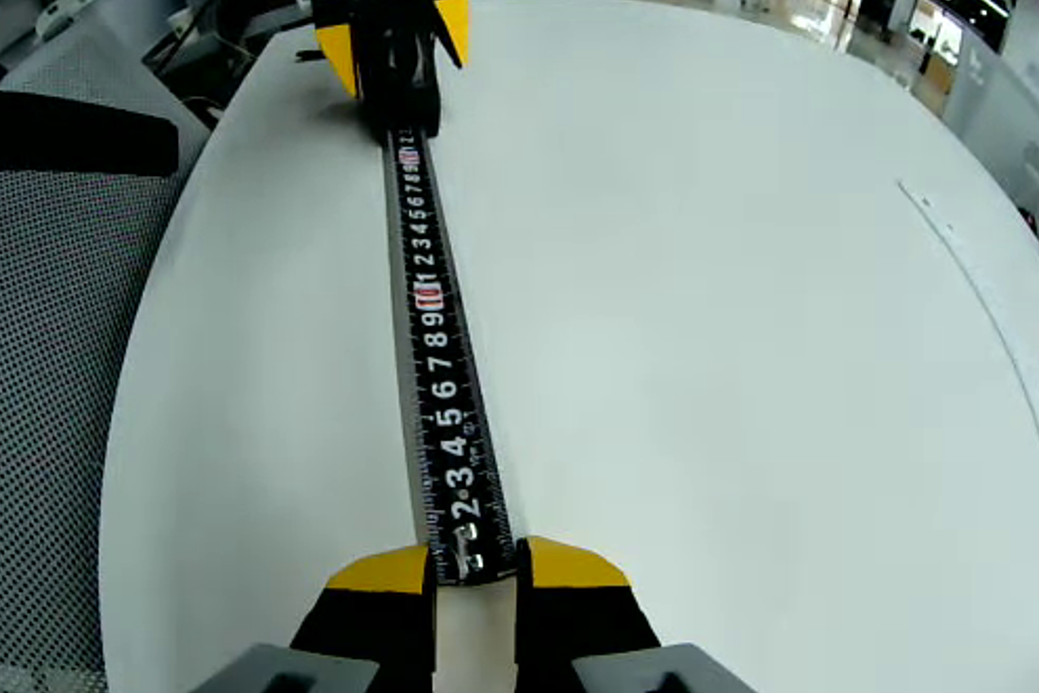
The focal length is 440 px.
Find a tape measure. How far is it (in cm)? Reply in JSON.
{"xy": [469, 536], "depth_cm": 11.9}
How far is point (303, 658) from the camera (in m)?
0.050
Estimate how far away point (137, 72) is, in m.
0.233
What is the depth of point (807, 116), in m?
0.278
